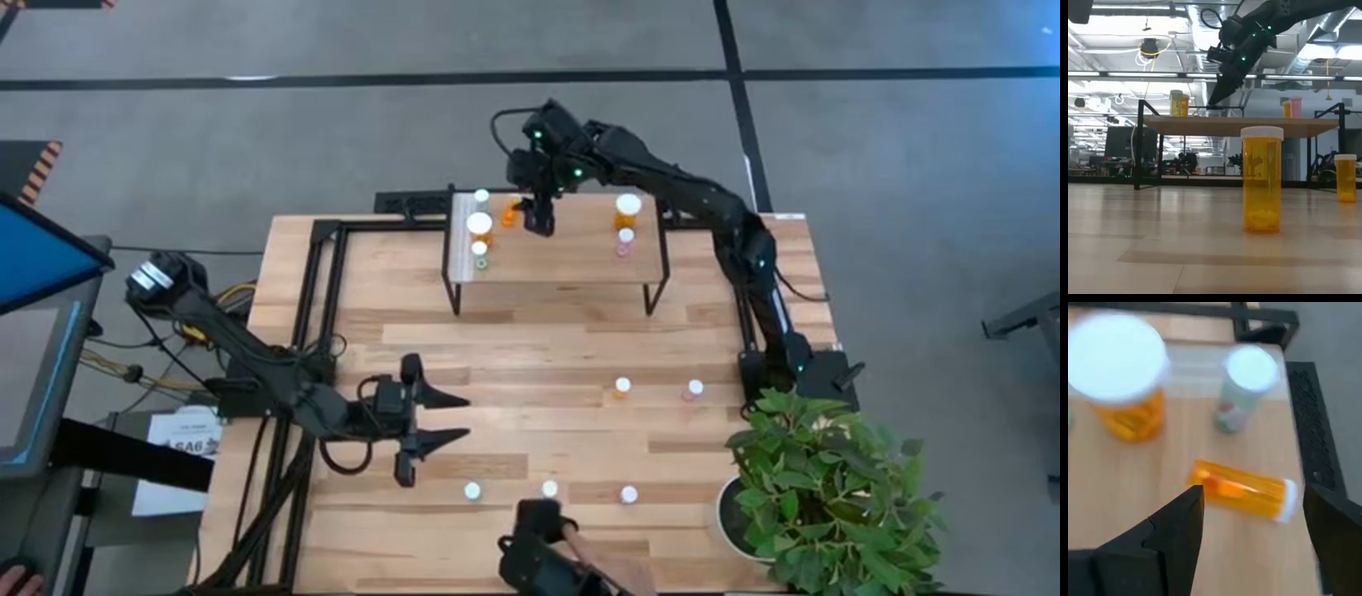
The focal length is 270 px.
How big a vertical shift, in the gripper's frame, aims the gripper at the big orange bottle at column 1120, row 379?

up by 1.8 in

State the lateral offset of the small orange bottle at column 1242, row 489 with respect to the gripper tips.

left by 0.1 in

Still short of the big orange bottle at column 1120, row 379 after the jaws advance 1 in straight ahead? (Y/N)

N

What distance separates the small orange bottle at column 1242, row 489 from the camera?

6.6 in

